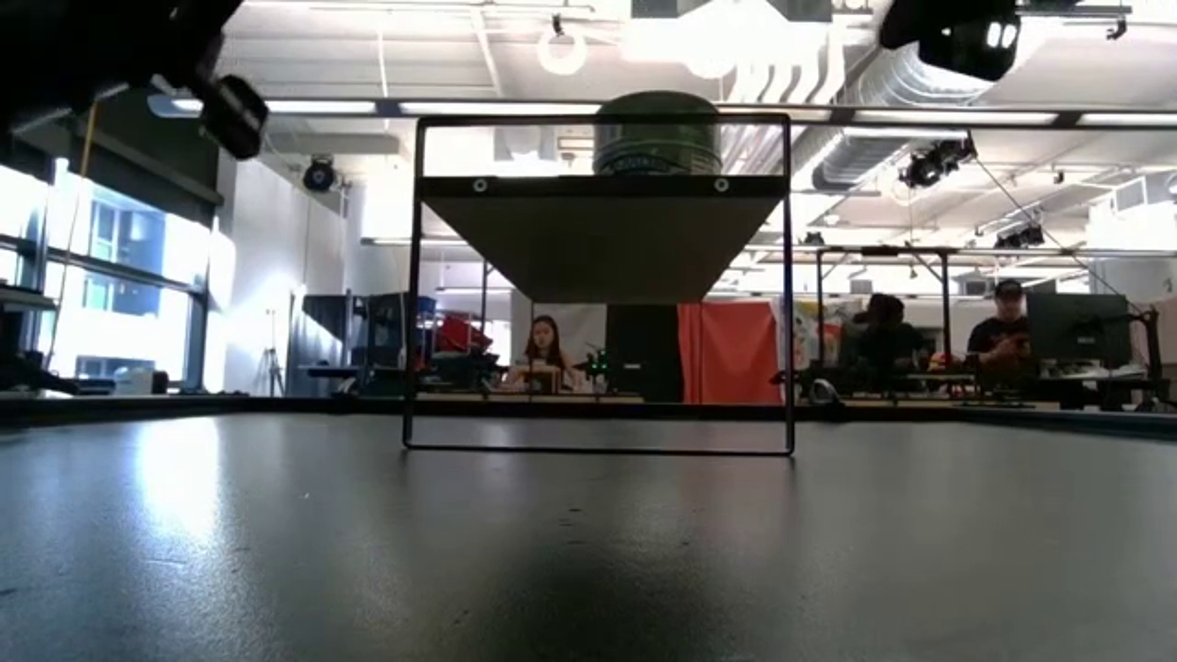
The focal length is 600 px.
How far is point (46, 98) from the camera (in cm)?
35.6
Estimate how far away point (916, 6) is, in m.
0.30
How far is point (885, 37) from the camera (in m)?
0.31
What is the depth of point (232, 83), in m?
0.41
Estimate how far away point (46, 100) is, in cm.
35.8
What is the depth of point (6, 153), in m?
0.37
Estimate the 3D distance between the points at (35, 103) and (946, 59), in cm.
56.6
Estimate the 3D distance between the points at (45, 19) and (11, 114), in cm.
7.7
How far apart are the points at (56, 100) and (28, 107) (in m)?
0.02
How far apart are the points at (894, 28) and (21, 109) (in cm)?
50.0
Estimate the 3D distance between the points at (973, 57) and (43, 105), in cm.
57.8
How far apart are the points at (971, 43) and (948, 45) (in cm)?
2.0
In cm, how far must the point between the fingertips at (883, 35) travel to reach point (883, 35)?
0.3
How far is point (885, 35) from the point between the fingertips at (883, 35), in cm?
0.3
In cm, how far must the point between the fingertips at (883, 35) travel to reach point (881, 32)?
0.4
